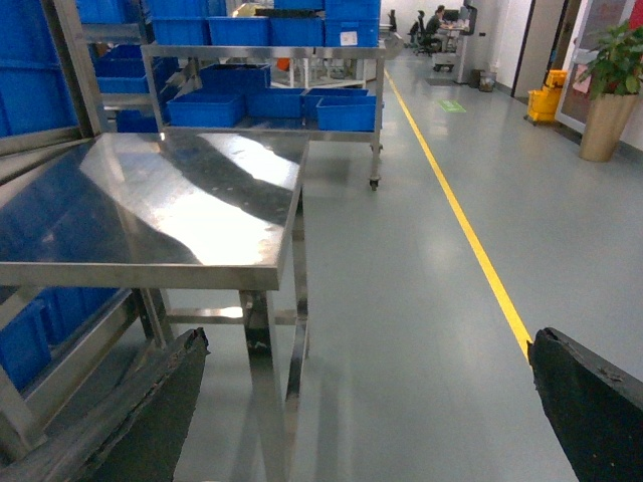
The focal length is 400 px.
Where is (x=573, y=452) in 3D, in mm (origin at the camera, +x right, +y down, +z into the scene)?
(52, 43, 86)

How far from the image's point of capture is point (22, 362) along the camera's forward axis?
912 millimetres

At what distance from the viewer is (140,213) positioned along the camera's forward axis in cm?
64.8

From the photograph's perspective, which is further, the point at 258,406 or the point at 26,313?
the point at 26,313

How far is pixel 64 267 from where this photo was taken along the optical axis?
1.687 ft

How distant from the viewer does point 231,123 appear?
2741 mm

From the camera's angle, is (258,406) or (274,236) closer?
(274,236)

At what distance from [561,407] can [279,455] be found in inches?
29.65

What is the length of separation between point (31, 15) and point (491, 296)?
1.772 metres

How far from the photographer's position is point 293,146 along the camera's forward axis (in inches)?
38.23

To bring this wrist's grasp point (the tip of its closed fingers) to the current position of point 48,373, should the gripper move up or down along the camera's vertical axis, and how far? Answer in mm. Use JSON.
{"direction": "down", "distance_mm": 272}

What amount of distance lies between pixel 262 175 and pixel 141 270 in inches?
13.74

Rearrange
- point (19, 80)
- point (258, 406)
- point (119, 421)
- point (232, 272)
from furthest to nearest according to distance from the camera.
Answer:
point (19, 80), point (258, 406), point (232, 272), point (119, 421)

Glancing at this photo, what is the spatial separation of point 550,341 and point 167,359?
0.086 metres

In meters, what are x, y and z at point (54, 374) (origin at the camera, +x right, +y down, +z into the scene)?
(-0.659, 0.300, 0.971)

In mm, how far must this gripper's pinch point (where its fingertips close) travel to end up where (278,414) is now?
635

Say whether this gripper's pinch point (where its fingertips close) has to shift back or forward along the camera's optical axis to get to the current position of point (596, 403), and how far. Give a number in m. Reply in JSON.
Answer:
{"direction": "back", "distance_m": 0.022}

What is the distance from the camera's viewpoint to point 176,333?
141.5cm

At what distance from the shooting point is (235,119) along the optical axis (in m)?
2.791

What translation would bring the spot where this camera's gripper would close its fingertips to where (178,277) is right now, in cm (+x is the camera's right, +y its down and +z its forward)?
(-20.0, 1.2, 41.5)

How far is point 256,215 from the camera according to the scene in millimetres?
637

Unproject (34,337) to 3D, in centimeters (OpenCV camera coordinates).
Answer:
(-69.1, 20.7, 94.9)

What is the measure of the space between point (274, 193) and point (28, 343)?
0.710 m

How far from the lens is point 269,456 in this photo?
2.441 feet

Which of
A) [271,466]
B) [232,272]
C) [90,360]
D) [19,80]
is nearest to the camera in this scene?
[232,272]

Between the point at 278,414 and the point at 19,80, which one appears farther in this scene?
the point at 19,80

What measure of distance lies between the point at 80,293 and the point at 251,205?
78.0 centimetres
